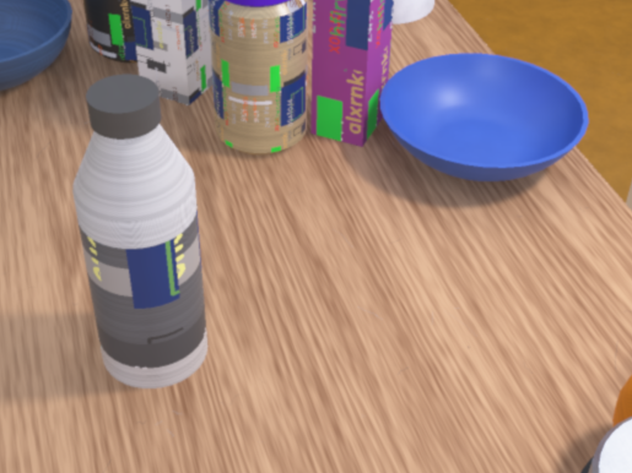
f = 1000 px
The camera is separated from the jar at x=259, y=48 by 588 mm.
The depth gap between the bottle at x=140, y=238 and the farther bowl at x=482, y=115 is 244 mm.
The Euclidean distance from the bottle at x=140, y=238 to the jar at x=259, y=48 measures 196 mm.
